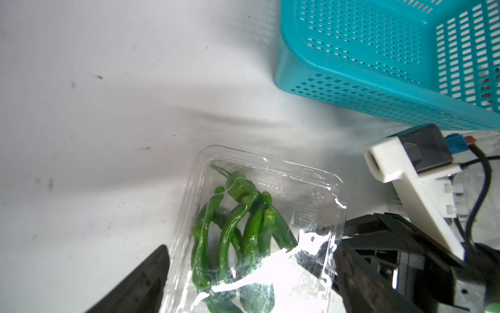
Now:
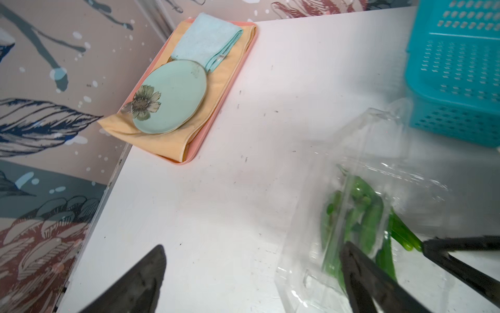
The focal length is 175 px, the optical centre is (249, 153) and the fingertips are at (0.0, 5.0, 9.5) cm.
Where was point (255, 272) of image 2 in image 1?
out of view
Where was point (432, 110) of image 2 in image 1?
[309, 76]
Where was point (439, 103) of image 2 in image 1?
[316, 70]
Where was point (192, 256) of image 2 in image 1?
out of view
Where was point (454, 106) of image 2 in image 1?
[331, 73]
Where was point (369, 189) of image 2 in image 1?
[251, 188]
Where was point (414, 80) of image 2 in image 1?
[291, 34]
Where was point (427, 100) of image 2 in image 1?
[306, 65]
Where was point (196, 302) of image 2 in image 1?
out of view
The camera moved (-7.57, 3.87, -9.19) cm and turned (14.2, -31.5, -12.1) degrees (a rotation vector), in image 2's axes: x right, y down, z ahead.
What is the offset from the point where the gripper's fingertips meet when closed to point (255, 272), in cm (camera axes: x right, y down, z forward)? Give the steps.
Same point in image 1: out of view, so can't triangulate
Depth ≈ 25.6 cm
Right of the camera ≈ 0.9 cm
Down from the camera ≈ 16.3 cm
From the fingertips = (right, down, depth) - fingertips = (0.9, 16.3, 25.6) - (0.0, 5.0, 9.5) = (0.9, 11.3, 16.1) cm
Between the fingers? no
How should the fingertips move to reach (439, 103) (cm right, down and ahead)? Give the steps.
Same point in image 1: (316, 70)
Lens distortion: small
Without the rotation = (316, 70) rotated by (-14.2, 31.5, 12.1) degrees = (481, 125)
Shift in x = 481 - 439 = 42 px
Pixels from centre = 481 - 249 = 232 px
Depth = (focal length * move right - pixels from centre * move ahead) / shift = (175 * (-7.57) - 232 * (-9.19)) / 42 = (-1324.75 - (-2132.08)) / 42 = 807.33 / 42 = 19.2 cm
Right of the camera ≈ 21.0 cm
Down from the camera ≈ -5.1 cm
From the fingertips = (right, down, depth) - fingertips = (21.0, -5.1, 19.2) - (0.0, 5.0, 9.5) = (21.0, -10.1, 9.7) cm
Between the fingers? no
